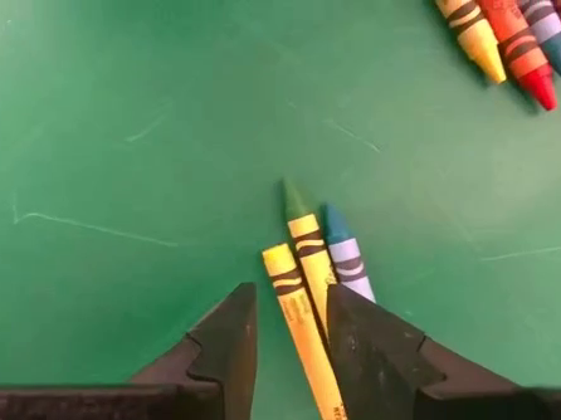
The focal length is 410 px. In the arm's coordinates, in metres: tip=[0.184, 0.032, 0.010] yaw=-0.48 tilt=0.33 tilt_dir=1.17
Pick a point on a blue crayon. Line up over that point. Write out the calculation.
Blue crayon: pixel (344, 247)
Where the gripper would land: (291, 293)
Gap right in the image ≈ 0.015 m
Gap up in the image ≈ 0.014 m
Image right, in the arm's axes = (cos(yaw), sin(yaw)) = (cos(-0.48), sin(-0.48)) = (0.887, -0.462)
Image up, in the arm's axes = (-sin(yaw), cos(yaw)) = (0.462, 0.887)
Move = gap right × image right + gap up × image up = 0.015 × (0.887, -0.462) + 0.014 × (0.462, 0.887) = (0.020, 0.005) m
Target = tip + move = (0.184, 0.032) + (0.020, 0.005) = (0.204, 0.037) m
Length of the move = √(0.020² + 0.005²) = 0.021 m
Lined up before the move (within 0.02 m)? 0.021 ≥ 0.02, so no
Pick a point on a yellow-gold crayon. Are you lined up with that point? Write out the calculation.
Yellow-gold crayon: pixel (301, 220)
Where the gripper would land: (291, 293)
Gap right in the image ≈ 0.003 m
Gap up in the image ≈ 0.022 m
Image right, in the arm's axes = (cos(yaw), sin(yaw)) = (cos(-0.48), sin(-0.48)) = (0.887, -0.462)
Image up, in the arm's axes = (-sin(yaw), cos(yaw)) = (0.462, 0.887)
Move = gap right × image right + gap up × image up = 0.003 × (0.887, -0.462) + 0.022 × (0.462, 0.887) = (0.013, 0.018) m
Target = tip + move = (0.184, 0.032) + (0.013, 0.018) = (0.197, 0.050) m
Length of the move = √(0.013² + 0.018²) = 0.022 m
Lined up (within 0.02 m)? 0.022 ≥ 0.02, so no
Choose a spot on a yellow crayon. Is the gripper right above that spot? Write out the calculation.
Yellow crayon: pixel (469, 25)
Where the gripper would land: (291, 293)
Gap right in the image ≈ 0.052 m
Gap up in the image ≈ 0.078 m
Image right, in the arm's axes = (cos(yaw), sin(yaw)) = (cos(-0.48), sin(-0.48)) = (0.887, -0.462)
Image up, in the arm's axes = (-sin(yaw), cos(yaw)) = (0.462, 0.887)
Move = gap right × image right + gap up × image up = 0.052 × (0.887, -0.462) + 0.078 × (0.462, 0.887) = (0.082, 0.045) m
Target = tip + move = (0.184, 0.032) + (0.082, 0.045) = (0.266, 0.077) m
Length of the move = √(0.082² + 0.045²) = 0.094 m
Lined up (within 0.02 m)? 0.094 ≥ 0.02, so no
